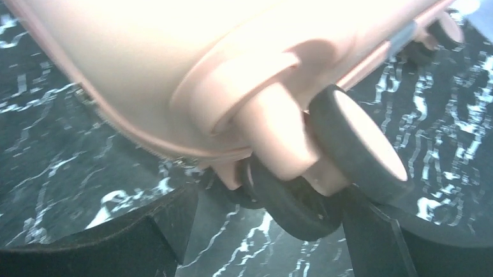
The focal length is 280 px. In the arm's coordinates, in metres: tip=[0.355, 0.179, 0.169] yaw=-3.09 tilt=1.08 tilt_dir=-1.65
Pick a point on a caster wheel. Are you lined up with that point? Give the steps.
Caster wheel: pixel (354, 142)
Where the gripper would land if it went straight down: (267, 188)
Offset right in the image ≈ 0.019 m
Offset up in the image ≈ 0.013 m
Image right, in the arm's axes = (cos(yaw), sin(yaw)) = (cos(-3.09), sin(-3.09)) = (-0.999, -0.052)
Image up, in the arm's axes = (-sin(yaw), cos(yaw)) = (0.052, -0.999)
Move = offset right × image right + offset up × image up = 0.019 × (-0.999, -0.052) + 0.013 × (0.052, -0.999) = (-0.018, -0.014) m
New position = tip + move = (0.355, 0.179) + (-0.018, -0.014) = (0.337, 0.165) m
Distance to move = √((-0.018)² + (-0.014)²) = 0.023 m
Lined up (within 0.02 m)? 0.023 ≥ 0.02, so no
